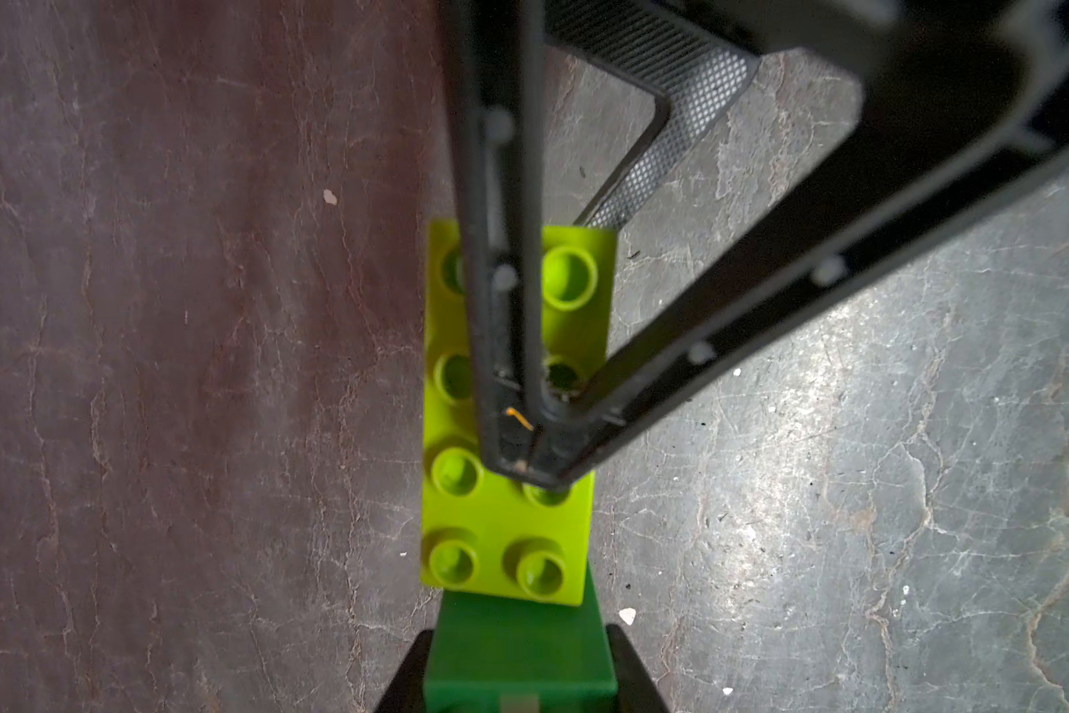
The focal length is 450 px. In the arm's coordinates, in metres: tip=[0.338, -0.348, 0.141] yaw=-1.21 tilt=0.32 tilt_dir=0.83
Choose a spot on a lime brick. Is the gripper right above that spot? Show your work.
Lime brick: pixel (507, 511)
Going straight down, the gripper lands at: (519, 650)
Error right in the image ≈ -0.001 m
Error up in the image ≈ 0.032 m
Image right, in the arm's axes = (cos(yaw), sin(yaw)) = (cos(-1.21), sin(-1.21)) = (0.353, -0.936)
Image up, in the arm's axes = (-sin(yaw), cos(yaw)) = (0.936, 0.353)
Move = error right × image right + error up × image up = -0.001 × (0.353, -0.936) + 0.032 × (0.936, 0.353) = (0.030, 0.012) m
Goal = tip + move = (0.338, -0.348) + (0.030, 0.012) = (0.368, -0.336) m
Length of the move = √(0.030² + 0.012²) = 0.032 m
Lined up (within 0.02 m)? 0.032 ≥ 0.02, so no
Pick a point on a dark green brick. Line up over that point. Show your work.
Dark green brick: pixel (521, 650)
Going straight down, the gripper lands at: (519, 650)
Error right in the image ≈ 0.002 m
Error up in the image ≈ 0.012 m
Image right, in the arm's axes = (cos(yaw), sin(yaw)) = (cos(-1.21), sin(-1.21)) = (0.353, -0.936)
Image up, in the arm's axes = (-sin(yaw), cos(yaw)) = (0.936, 0.353)
Move = error right × image right + error up × image up = 0.002 × (0.353, -0.936) + 0.012 × (0.936, 0.353) = (0.012, 0.002) m
Goal = tip + move = (0.338, -0.348) + (0.012, 0.002) = (0.350, -0.346) m
Length of the move = √(0.012² + 0.002²) = 0.012 m
Lined up to begin with (within 0.02 m)? 0.012 < 0.02, so yes
